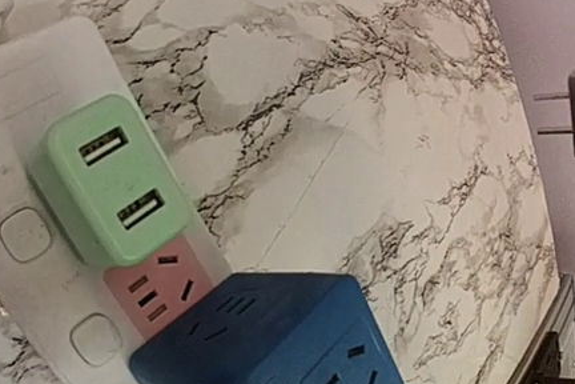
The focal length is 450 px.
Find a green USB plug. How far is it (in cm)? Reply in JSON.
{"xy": [103, 175], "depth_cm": 10.3}
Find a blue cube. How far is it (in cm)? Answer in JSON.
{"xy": [270, 335], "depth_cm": 11.6}
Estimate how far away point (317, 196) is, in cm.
24.8
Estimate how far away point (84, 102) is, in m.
0.14
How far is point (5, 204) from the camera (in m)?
0.12
